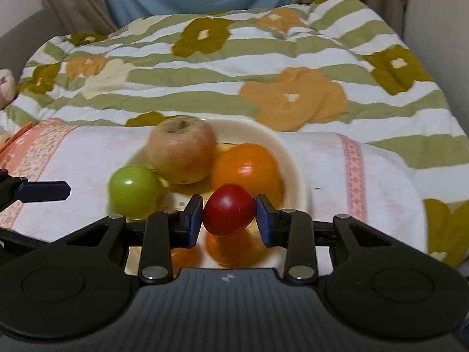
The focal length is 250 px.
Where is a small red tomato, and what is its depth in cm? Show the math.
Position in the image: (229, 209)
Edge pixels: (208, 231), (247, 192)
Span in pixels = √((247 - 208)² + (231 - 192)²) = 55 px
Actual span ≈ 3.2 cm
Depth = focal length × actual span / span in pixels = 250 × 3.2 / 55 = 14.5 cm
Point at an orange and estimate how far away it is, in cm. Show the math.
Position in the image: (248, 165)
Edge pixels: (215, 160), (280, 179)
Span in pixels = √((280 - 215)² + (179 - 160)²) = 68 px
Actual span ≈ 6.1 cm
Depth = focal length × actual span / span in pixels = 250 × 6.1 / 68 = 22.4 cm
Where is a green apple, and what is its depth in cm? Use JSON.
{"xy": [135, 188], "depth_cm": 21.6}
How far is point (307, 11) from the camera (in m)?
0.983
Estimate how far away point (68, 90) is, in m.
0.931
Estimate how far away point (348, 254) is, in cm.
6.2
